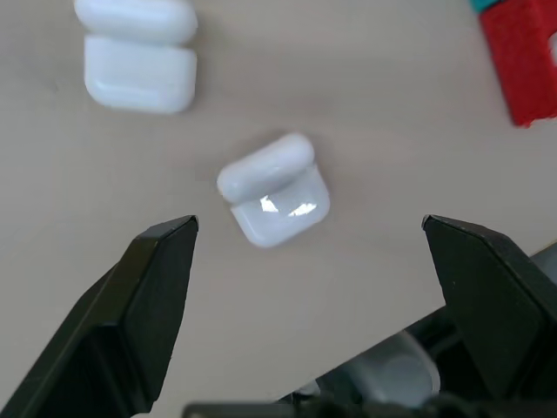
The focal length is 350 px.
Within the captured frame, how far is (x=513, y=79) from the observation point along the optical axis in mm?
199

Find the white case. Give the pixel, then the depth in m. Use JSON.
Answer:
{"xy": [275, 188], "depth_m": 0.172}

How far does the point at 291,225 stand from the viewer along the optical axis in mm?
178

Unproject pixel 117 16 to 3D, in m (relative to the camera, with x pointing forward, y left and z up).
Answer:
(0.138, 0.065, 0.079)

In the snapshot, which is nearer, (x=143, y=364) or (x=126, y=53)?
(x=143, y=364)

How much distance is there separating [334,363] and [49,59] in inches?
8.62

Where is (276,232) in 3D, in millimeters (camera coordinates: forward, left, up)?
(176, 1, -11)

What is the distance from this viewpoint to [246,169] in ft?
0.537

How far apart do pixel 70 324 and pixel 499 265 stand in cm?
8.3

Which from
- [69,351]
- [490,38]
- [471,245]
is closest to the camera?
[69,351]

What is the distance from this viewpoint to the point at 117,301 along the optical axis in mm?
61

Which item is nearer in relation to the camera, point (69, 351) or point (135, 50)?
point (69, 351)

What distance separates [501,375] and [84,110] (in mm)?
181

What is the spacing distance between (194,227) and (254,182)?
69mm

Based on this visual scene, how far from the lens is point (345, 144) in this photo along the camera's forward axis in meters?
0.187

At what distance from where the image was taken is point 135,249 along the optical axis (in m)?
0.073

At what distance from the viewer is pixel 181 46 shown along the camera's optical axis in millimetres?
156

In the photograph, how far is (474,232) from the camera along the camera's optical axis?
0.079m
